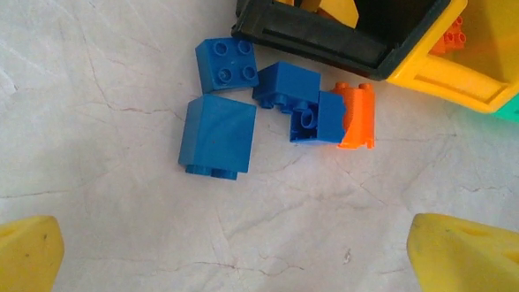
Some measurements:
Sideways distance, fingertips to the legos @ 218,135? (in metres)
left: 0.008
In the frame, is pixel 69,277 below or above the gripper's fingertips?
below
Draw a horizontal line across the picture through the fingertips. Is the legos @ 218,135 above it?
yes
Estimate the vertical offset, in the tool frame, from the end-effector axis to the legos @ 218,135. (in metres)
down: 0.026
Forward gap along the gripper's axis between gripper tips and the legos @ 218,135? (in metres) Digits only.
0.092
